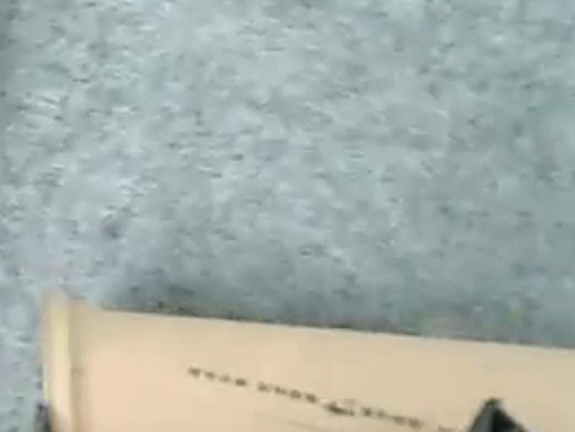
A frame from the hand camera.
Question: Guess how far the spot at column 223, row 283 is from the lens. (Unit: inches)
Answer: The depth is 7.4 in.

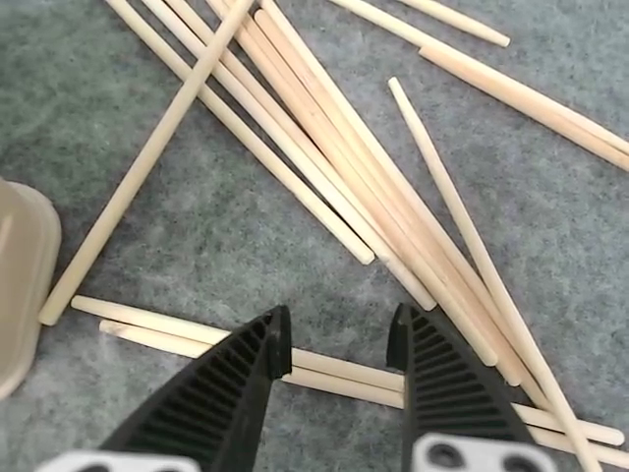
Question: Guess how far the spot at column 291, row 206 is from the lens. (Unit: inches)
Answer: The depth is 6.6 in.

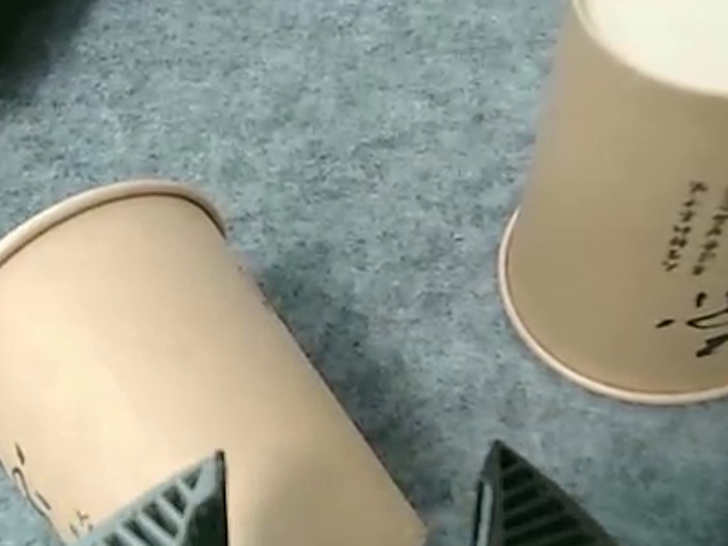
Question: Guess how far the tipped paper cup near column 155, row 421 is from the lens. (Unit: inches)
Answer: The depth is 5.7 in.

